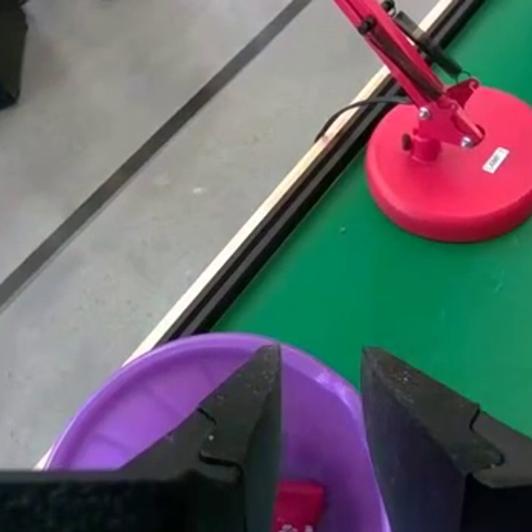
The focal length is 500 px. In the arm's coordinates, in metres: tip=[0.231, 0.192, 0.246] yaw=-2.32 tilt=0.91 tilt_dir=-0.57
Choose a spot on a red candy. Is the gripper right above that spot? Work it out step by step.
Red candy: pixel (296, 514)
Spot straight below the gripper: (380, 506)
Gap right in the picture ≈ -0.052 m
Gap up in the picture ≈ -0.004 m
Picture right, in the arm's axes = (cos(yaw), sin(yaw)) = (cos(-2.32), sin(-2.32)) = (-0.681, -0.732)
Picture up, in the arm's axes = (-sin(yaw), cos(yaw)) = (0.732, -0.681)
Move = gap right × picture right + gap up × picture up = -0.052 × (-0.681, -0.732) + (-0.004) × (0.732, -0.681) = (0.032, 0.041) m
New position = tip + move = (0.231, 0.192) + (0.032, 0.041) = (0.263, 0.233) m
Length of the move = √(0.032² + 0.041²) = 0.052 m
Lined up (within 0.02 m)? 0.052 ≥ 0.02, so no
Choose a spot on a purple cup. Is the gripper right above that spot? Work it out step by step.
Purple cup: pixel (172, 400)
Spot straight below the gripper: (380, 506)
Gap right in the picture ≈ -0.103 m
Gap up in the picture ≈ 0.045 m
Picture right, in the arm's axes = (cos(yaw), sin(yaw)) = (cos(-2.32), sin(-2.32)) = (-0.681, -0.732)
Picture up, in the arm's axes = (-sin(yaw), cos(yaw)) = (0.732, -0.681)
Move = gap right × picture right + gap up × picture up = -0.103 × (-0.681, -0.732) + 0.045 × (0.732, -0.681) = (0.103, 0.045) m
New position = tip + move = (0.231, 0.192) + (0.103, 0.045) = (0.334, 0.237) m
Length of the move = √(0.103² + 0.045²) = 0.112 m
Lined up (within 0.02 m)? 0.112 ≥ 0.02, so no
